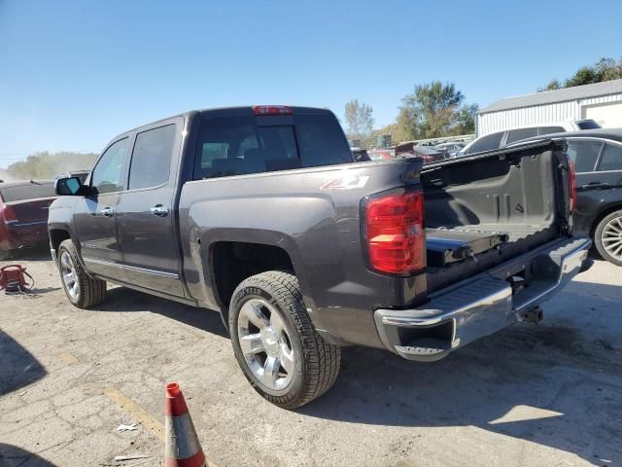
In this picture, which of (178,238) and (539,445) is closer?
(539,445)

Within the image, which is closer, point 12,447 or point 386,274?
point 386,274

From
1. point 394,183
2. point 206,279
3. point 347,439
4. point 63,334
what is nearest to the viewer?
point 394,183

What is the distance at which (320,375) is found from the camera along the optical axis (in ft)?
8.89

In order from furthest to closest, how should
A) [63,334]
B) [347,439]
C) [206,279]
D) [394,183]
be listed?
[63,334] → [206,279] → [347,439] → [394,183]

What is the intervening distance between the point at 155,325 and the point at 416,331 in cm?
347

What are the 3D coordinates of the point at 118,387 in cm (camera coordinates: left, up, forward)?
(152, -122, 352)

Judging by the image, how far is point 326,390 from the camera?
2.84 meters

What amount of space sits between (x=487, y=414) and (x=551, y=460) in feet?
1.54

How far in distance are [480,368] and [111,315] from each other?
418cm

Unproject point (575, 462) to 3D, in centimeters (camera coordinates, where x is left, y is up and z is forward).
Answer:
(-134, -116, 226)

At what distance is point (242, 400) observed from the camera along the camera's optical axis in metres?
3.17

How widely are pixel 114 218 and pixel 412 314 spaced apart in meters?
3.22

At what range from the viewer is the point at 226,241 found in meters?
3.20

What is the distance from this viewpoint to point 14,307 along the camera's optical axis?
20.0 ft

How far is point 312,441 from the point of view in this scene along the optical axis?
264 centimetres

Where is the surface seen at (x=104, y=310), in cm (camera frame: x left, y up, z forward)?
(258, -96, 557)

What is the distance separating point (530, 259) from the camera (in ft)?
9.96

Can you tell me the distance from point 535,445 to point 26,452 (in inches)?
119

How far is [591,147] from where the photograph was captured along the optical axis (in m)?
5.80

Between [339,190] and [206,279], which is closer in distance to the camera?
[339,190]

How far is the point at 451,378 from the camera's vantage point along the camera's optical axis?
319 cm

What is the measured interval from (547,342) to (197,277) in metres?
2.82
